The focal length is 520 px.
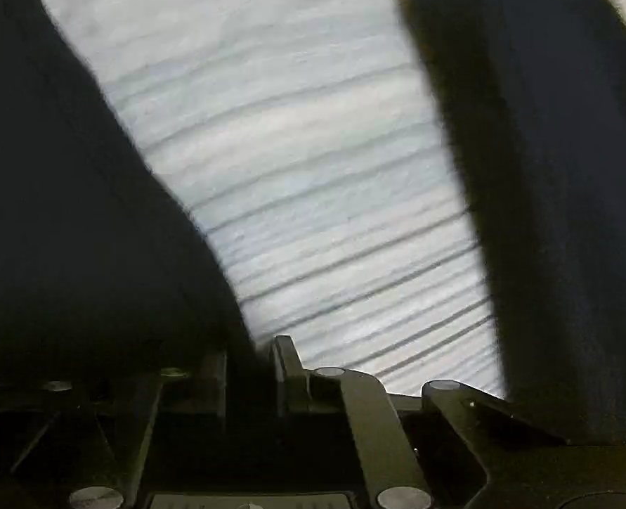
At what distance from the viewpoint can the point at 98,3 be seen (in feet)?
0.435

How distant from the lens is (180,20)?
136 mm

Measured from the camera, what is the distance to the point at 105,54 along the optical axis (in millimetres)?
133

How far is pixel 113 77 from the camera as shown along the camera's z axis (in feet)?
0.436

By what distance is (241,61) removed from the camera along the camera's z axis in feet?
0.458
